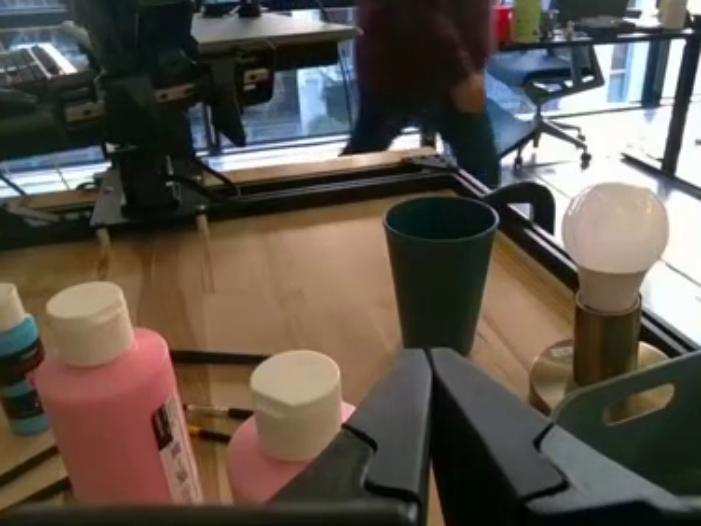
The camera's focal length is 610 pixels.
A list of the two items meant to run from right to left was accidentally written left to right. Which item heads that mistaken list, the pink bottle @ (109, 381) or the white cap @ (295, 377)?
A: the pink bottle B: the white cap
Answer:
A: the pink bottle
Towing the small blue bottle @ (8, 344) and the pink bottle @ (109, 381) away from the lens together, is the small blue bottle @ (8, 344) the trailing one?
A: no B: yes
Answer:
A: no
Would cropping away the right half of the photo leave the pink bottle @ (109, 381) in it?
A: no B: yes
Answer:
B: yes
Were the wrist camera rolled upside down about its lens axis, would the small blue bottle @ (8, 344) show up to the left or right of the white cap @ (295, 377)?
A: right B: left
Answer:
A: right
